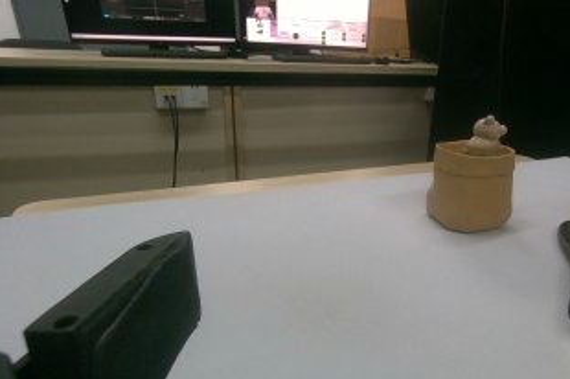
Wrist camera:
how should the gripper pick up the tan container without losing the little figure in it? Grip it gently by the sides and keep it upright so the figure doesn't tip out.
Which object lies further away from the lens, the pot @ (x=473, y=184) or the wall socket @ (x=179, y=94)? the wall socket
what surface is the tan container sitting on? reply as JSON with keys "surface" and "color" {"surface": "tabletop", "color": "white"}
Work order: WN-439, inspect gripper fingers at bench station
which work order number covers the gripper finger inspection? WN-439
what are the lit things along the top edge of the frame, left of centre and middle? computer monitors
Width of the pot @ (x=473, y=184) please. ~3 inches
